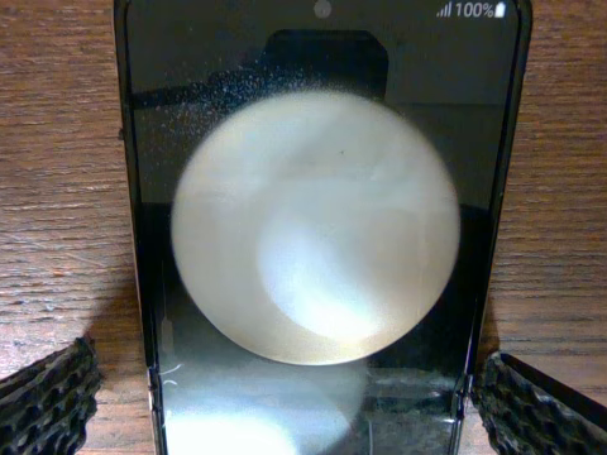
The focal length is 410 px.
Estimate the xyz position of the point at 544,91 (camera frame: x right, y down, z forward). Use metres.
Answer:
(0.049, -0.027, 0.083)

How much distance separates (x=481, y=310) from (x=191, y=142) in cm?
7.3

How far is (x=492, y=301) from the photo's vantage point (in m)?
0.095

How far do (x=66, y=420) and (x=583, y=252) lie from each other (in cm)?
11.7

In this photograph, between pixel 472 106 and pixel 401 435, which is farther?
pixel 401 435

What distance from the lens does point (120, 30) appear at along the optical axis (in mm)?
76

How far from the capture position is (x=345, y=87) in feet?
0.248

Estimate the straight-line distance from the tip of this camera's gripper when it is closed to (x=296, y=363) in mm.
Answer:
6

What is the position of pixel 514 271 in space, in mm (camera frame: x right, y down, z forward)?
(47, 10, 93)

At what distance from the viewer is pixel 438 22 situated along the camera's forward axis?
0.074 metres

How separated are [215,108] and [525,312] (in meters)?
0.082

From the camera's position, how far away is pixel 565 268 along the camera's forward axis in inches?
3.66

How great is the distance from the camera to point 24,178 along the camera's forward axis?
86 mm

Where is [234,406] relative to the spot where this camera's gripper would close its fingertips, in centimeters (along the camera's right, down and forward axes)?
(-1.4, 0.8, 0.0)

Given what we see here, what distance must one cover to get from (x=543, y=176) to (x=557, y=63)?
0.022 metres

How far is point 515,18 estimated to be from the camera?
0.250ft

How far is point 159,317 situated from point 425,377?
0.203 feet

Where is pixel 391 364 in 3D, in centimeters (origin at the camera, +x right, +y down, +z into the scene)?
(2.0, 3.1, 9.3)

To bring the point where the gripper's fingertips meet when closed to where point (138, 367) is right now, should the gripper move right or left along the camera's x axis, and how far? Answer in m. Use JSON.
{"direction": "left", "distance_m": 0.037}

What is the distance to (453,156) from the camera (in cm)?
8.1

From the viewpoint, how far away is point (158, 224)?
83 millimetres

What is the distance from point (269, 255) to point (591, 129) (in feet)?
0.234
